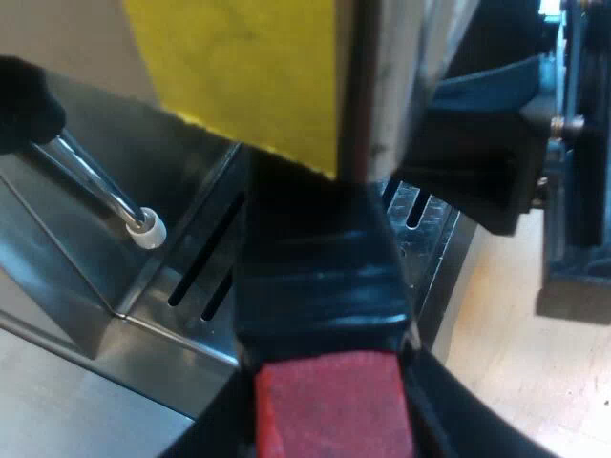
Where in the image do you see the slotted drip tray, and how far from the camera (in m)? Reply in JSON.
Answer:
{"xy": [205, 277], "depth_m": 0.246}

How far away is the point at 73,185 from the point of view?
18.9 cm

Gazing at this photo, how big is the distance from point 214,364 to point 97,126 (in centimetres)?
9.9

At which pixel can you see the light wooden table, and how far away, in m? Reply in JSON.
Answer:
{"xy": [516, 353], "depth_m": 0.292}

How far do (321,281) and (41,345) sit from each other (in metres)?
0.193

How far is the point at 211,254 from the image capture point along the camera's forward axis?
0.252 m

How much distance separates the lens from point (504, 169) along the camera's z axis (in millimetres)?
165

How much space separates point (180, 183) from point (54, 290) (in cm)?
7.2

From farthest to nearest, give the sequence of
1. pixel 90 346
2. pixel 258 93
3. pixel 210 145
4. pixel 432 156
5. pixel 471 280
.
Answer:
pixel 471 280
pixel 210 145
pixel 90 346
pixel 432 156
pixel 258 93

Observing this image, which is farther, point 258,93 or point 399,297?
point 399,297

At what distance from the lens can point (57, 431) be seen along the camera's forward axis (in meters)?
0.221

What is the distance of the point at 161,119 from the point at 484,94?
0.417ft

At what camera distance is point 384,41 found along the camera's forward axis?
0.171 feet

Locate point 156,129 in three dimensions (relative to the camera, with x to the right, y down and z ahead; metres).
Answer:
(-0.061, -0.045, 0.226)

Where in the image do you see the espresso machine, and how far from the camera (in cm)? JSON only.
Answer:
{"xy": [86, 277], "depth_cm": 21.8}

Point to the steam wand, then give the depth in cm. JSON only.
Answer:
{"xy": [105, 186], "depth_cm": 19.9}

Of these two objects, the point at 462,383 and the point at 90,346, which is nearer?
the point at 462,383

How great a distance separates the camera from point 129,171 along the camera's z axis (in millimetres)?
219

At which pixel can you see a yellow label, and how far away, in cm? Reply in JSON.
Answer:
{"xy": [239, 67], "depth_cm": 6.0}

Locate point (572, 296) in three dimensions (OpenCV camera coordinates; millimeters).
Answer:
(68, 14, 152)

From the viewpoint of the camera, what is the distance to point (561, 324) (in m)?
0.300

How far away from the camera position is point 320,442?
0.252 ft
